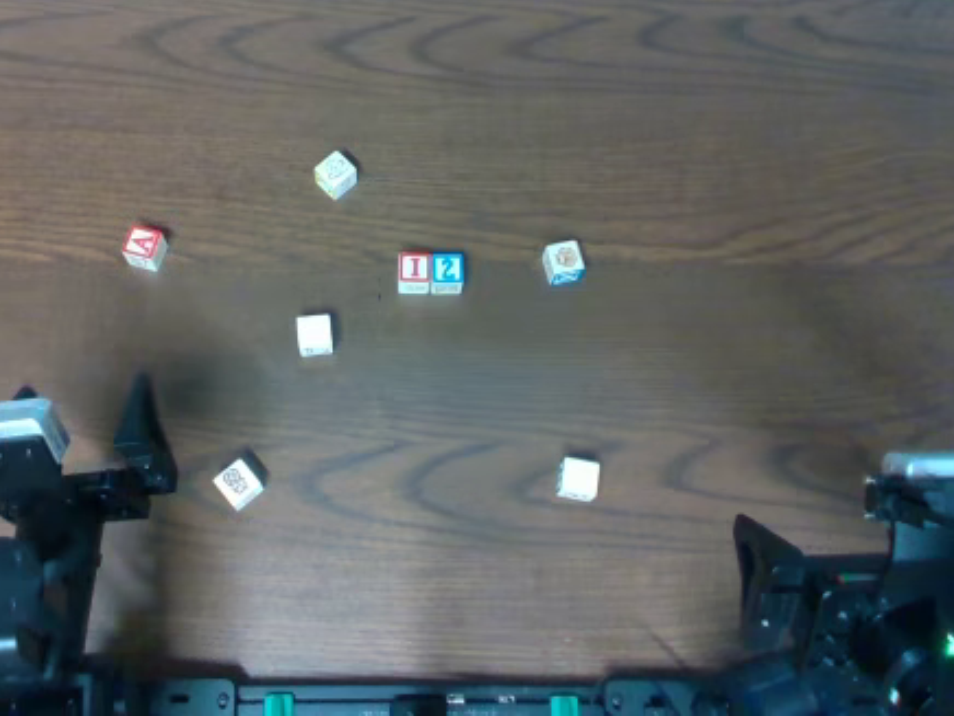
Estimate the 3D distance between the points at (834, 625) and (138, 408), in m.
0.46
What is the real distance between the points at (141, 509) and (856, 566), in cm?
46.1
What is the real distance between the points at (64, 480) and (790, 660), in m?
0.47
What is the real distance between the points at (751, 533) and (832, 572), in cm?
6.1
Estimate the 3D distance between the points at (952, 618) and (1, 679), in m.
0.52
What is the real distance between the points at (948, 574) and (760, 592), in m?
0.12
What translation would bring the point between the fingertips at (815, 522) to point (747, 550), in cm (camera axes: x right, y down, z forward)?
-4.9, 1.3, -2.0
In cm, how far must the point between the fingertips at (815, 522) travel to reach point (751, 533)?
6.8
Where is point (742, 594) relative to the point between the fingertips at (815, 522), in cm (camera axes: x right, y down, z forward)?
-5.9, 3.3, -4.1
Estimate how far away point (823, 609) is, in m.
0.52
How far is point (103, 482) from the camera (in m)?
0.67
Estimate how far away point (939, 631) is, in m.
0.42
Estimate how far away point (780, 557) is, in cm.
52.9
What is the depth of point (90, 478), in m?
0.68
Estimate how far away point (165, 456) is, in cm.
72.8
